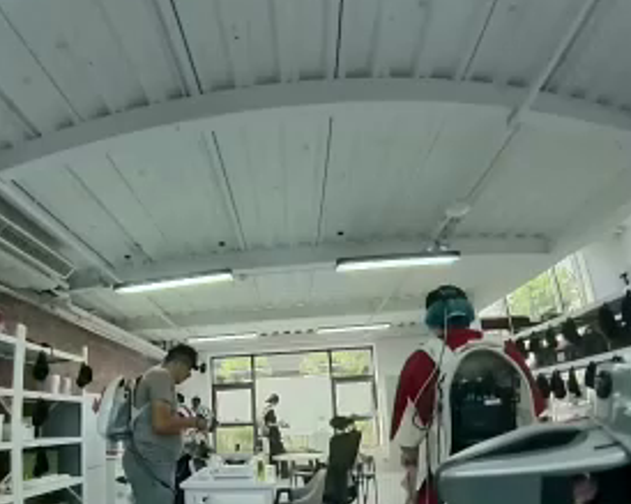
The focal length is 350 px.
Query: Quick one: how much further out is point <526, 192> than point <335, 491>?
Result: 0.46 m more distance.
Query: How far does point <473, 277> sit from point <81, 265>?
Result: Straight line: 4.91 m.
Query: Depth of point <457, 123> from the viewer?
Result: Somewhere near 2.38 m.
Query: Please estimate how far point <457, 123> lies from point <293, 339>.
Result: I'd say 3.48 m.
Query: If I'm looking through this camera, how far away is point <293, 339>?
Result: Its depth is about 4.85 m.
